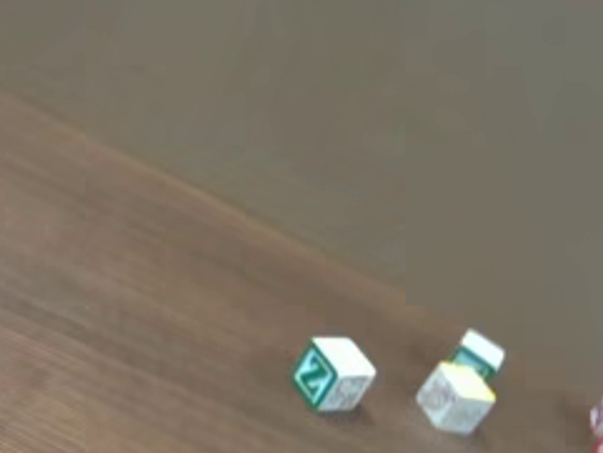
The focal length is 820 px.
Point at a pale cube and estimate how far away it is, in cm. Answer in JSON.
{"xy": [336, 374], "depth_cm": 44.6}
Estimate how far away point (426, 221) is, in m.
0.621
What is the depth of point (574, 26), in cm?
54.5
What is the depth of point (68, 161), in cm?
57.7
